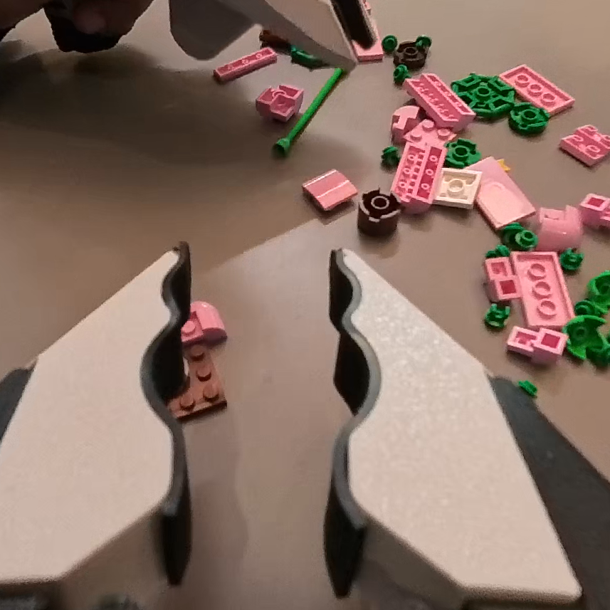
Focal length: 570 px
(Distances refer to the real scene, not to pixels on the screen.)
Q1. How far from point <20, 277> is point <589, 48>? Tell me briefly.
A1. Looks like 11.1 inches.

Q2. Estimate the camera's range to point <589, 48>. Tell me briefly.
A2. 11.4 inches, roughly.

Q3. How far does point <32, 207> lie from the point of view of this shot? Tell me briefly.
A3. Depth: 9.1 inches.

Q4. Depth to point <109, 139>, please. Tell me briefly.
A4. Somewhere near 10.0 inches.

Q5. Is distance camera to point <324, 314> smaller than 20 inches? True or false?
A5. true

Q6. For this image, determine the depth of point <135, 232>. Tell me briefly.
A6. It's roughly 8.8 inches from the lens.

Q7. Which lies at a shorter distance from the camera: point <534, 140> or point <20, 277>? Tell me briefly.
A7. I'd say point <20, 277>.

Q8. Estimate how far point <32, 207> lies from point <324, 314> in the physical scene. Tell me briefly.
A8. About 5.2 inches, straight-line.

